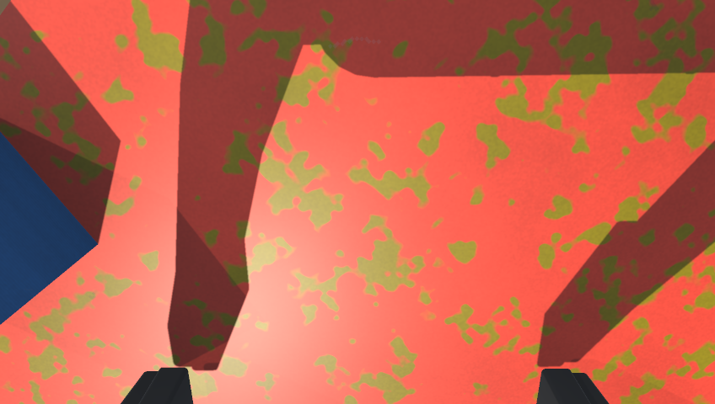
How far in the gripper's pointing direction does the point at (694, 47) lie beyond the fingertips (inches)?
Approx. 0.5 inches.
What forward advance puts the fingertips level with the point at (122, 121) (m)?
Approx. 0.010 metres.
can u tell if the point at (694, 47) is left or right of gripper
Right.
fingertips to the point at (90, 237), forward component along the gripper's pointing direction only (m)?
Approx. 0.010 metres.
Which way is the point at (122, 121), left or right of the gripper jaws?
Left.
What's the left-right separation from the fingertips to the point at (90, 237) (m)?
Left: 0.062 metres.
